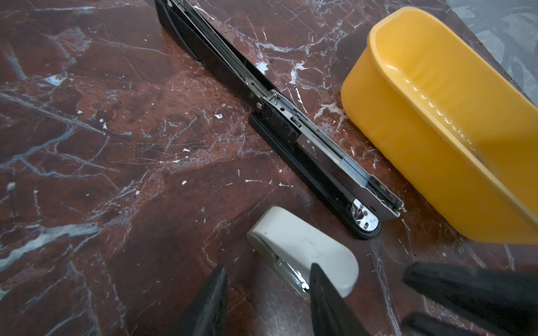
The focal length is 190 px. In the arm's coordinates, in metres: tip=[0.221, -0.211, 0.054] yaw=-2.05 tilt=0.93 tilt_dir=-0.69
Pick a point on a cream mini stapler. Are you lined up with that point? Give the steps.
Cream mini stapler: pixel (302, 250)
Where the gripper would land if lowered straight down: (248, 271)
Error right in the picture ~ 0.022 m
Error up in the picture ~ 0.012 m
Picture right, in the arm's axes = (cos(yaw), sin(yaw)) = (cos(-2.05), sin(-2.05)) = (-0.461, -0.887)
Picture up, in the arm's axes = (-sin(yaw), cos(yaw)) = (0.887, -0.461)
Move = error right * picture right + error up * picture up = 0.022 * (-0.461, -0.887) + 0.012 * (0.887, -0.461) = (0.001, -0.025) m
Goal = tip + move = (0.221, -0.211) + (0.001, -0.025) = (0.222, -0.236) m
Length of the move = sqrt(0.001**2 + (-0.025)**2) = 0.025 m
Lined up (within 0.02 m)? 0.025 >= 0.02, so no
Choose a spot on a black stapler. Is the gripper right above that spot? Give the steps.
Black stapler: pixel (291, 125)
Where the gripper would land if lowered straight down: (248, 271)
Error right in the picture ~ 0.026 m
Error up in the picture ~ 0.100 m
Picture right, in the arm's axes = (cos(yaw), sin(yaw)) = (cos(-2.05), sin(-2.05)) = (-0.461, -0.887)
Picture up, in the arm's axes = (-sin(yaw), cos(yaw)) = (0.887, -0.461)
Move = error right * picture right + error up * picture up = 0.026 * (-0.461, -0.887) + 0.100 * (0.887, -0.461) = (0.077, -0.069) m
Goal = tip + move = (0.221, -0.211) + (0.077, -0.069) = (0.298, -0.280) m
Length of the move = sqrt(0.077**2 + (-0.069)**2) = 0.103 m
Lined up (within 0.02 m)? 0.103 >= 0.02, so no
